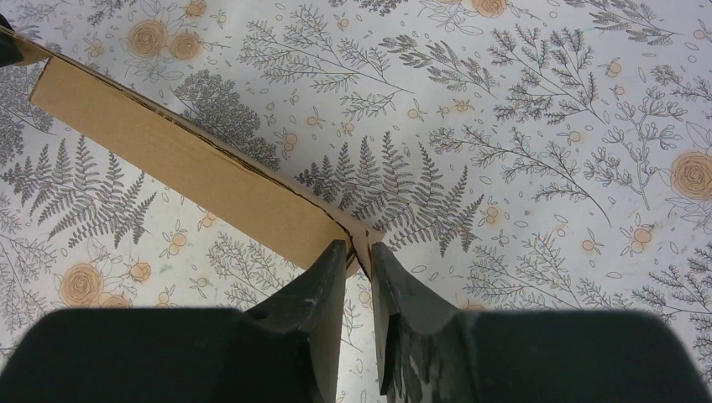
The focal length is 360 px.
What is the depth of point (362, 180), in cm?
31.0
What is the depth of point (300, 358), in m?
0.057
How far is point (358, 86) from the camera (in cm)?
32.1
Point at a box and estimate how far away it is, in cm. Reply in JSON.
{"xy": [263, 203], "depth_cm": 17.5}
